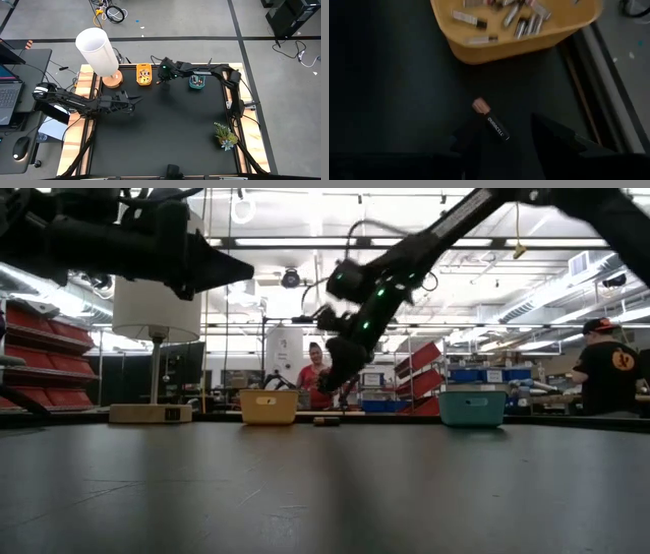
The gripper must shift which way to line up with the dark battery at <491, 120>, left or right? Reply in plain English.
I'm going with left.
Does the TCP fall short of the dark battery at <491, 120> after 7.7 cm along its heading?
No
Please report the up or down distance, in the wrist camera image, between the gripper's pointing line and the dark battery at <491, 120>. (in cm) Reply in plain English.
3.6 cm down in the tool frame.
